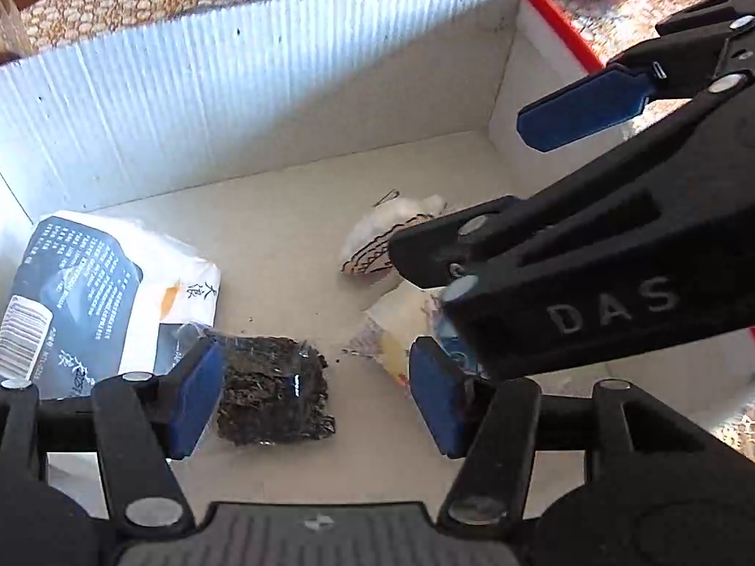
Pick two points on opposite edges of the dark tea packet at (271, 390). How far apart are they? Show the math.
Physical span ≈ 4.4 cm
Edges: (266, 336), (277, 444)
Span in the image = √((277 - 266)² + (444 - 336)²) = 109 px
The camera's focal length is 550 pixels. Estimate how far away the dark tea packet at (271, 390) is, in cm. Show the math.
Depth = focal length · physical span / span in the image = 550 · 4.4 / 109 = 22.2 cm
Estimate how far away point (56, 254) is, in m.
0.20
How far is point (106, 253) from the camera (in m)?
0.22
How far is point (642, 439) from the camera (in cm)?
7.6
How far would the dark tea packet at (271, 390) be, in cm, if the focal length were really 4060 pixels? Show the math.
Depth = focal length · physical span / span in the image = 4060 · 4.4 / 109 = 163.9 cm
